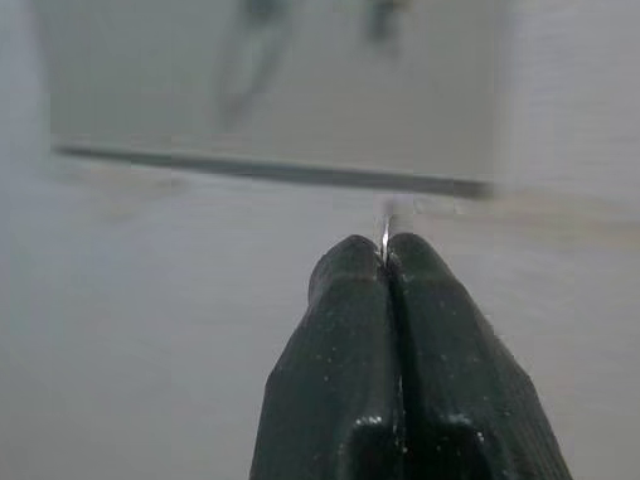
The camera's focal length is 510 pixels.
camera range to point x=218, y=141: 315 mm
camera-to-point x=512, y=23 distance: 247 mm
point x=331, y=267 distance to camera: 82 mm
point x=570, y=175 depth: 268 mm
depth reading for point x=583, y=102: 254 mm
